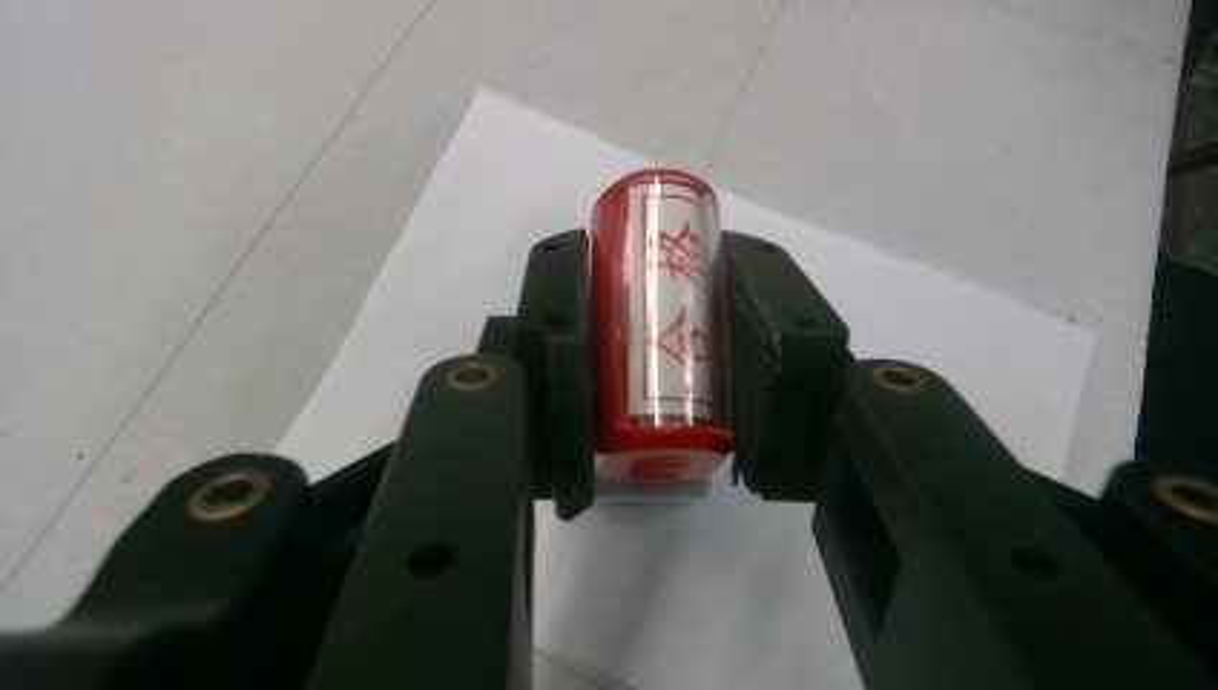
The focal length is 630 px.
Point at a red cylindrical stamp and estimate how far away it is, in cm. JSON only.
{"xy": [656, 263], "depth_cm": 10.1}
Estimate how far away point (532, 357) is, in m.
0.085
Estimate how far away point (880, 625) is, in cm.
7.0
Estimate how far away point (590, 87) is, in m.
0.166
